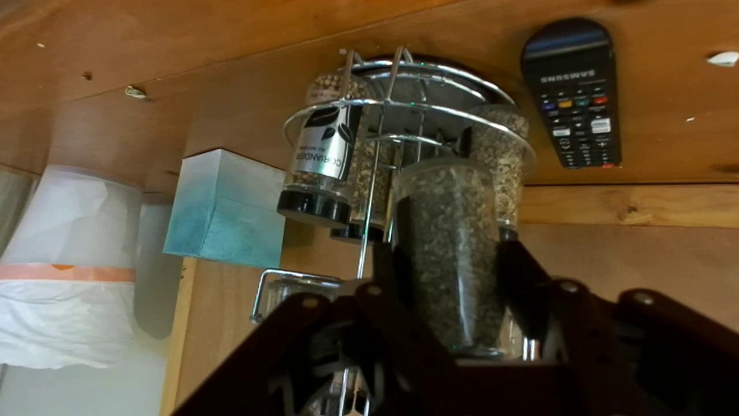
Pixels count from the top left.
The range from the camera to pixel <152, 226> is 85 cm.
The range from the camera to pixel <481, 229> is 16 cm.
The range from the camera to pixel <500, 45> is 23 cm.
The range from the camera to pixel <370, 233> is 34 cm.
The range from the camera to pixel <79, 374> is 80 cm.
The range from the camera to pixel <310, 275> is 33 cm.
